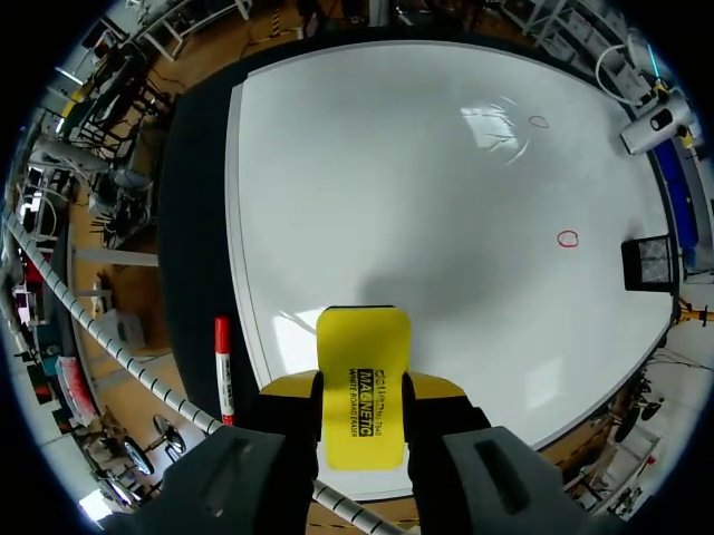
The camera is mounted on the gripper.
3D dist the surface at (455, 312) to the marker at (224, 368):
23 cm
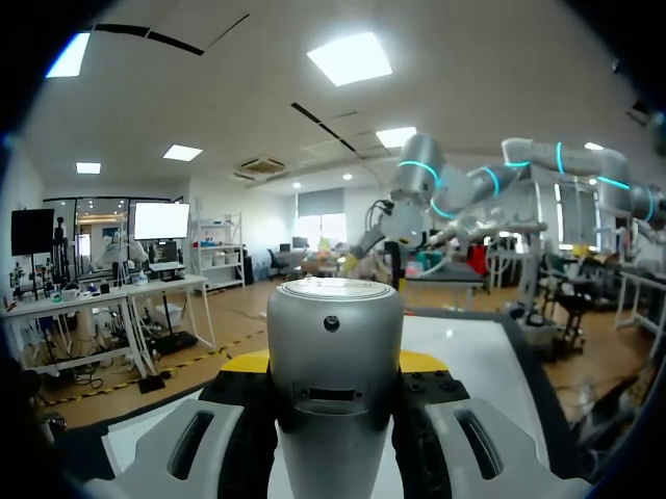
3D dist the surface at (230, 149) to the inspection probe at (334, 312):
386 cm
